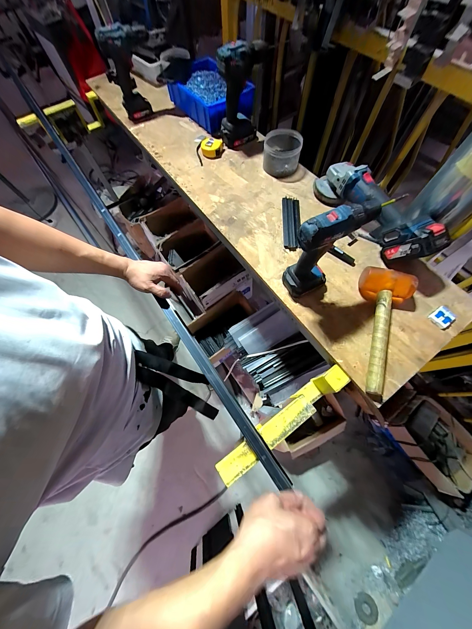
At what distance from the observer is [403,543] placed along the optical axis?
1.057 m

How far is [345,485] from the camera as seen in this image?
1165mm

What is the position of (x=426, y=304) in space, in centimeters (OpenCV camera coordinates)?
(45.7, -2.4, 52.2)

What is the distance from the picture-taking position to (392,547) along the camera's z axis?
3.494ft

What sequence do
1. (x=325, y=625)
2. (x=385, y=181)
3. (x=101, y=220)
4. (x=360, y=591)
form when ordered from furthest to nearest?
(x=101, y=220) > (x=360, y=591) > (x=325, y=625) > (x=385, y=181)

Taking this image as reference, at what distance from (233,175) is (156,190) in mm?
982

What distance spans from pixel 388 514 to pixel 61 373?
1.631 meters

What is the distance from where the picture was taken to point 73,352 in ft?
0.850

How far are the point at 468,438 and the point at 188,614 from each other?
57.17 inches

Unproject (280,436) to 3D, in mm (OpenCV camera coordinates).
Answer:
(91, 246, 440)

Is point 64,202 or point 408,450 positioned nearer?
point 408,450

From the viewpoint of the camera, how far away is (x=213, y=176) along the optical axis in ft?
2.332

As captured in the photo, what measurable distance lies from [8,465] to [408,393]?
1482 millimetres

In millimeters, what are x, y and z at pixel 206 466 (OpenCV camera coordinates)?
(-161, 842, 1205)

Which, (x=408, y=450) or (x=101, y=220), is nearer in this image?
(x=408, y=450)

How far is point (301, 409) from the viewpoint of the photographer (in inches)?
17.98

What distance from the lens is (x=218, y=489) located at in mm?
1154

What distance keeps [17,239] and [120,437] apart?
37.9 cm

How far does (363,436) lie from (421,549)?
50.1 centimetres

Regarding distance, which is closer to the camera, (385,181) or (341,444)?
(385,181)

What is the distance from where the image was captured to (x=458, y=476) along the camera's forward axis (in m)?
1.006

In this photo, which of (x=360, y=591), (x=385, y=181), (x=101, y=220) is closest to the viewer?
(x=385, y=181)

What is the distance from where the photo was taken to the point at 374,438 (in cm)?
121.9
